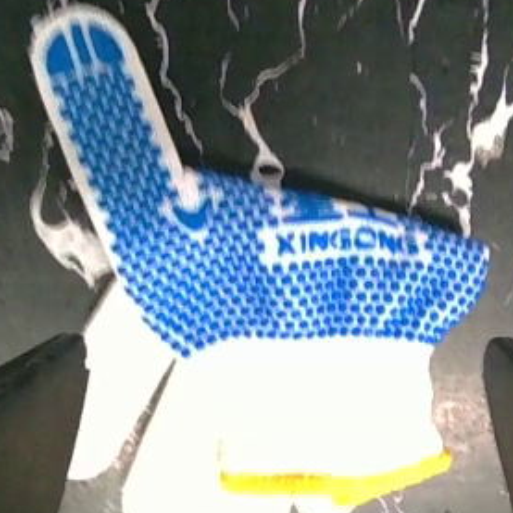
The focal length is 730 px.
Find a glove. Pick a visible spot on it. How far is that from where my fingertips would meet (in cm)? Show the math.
Where the fingertips would meet: at (284, 351), depth ~ 14.9 cm
Glove: at (299, 308), depth ~ 22.0 cm
Forward = object depth - fingertip depth = 22.0 - 14.9 = 7.1 cm
Right of the fingertips ~ 0.4 cm
Down from the fingertips ~ -0.4 cm
Distance = sqrt(forward**2 + right**2 + down**2) = sqrt(7.1**2 + 0.4**2 + (-0.4)**2) = 7.1 cm
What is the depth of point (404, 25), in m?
0.235
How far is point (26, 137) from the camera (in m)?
0.217
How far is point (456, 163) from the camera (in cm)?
24.7
